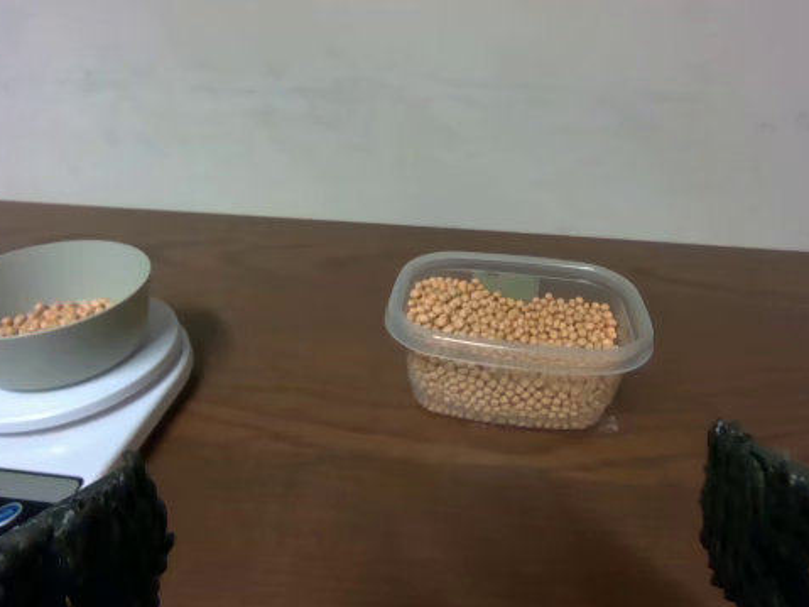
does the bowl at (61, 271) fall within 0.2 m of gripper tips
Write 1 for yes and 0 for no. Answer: 0
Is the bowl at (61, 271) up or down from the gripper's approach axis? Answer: down
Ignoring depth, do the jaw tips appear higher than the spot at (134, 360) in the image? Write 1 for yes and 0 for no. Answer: 0
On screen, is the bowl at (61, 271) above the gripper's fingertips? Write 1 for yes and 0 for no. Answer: 1
